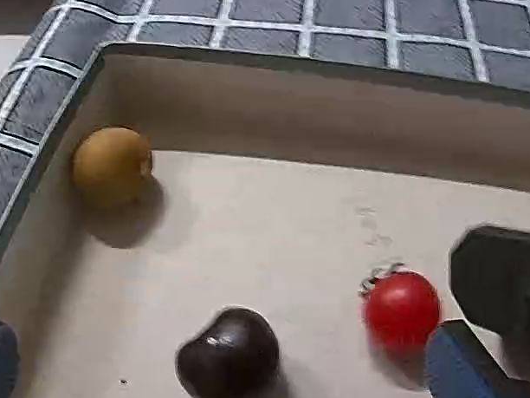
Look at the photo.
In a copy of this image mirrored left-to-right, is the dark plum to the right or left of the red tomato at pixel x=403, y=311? Right.
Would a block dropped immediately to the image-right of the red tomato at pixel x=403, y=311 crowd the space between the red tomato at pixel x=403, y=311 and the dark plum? No.
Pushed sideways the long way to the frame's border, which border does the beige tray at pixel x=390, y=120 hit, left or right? Left.
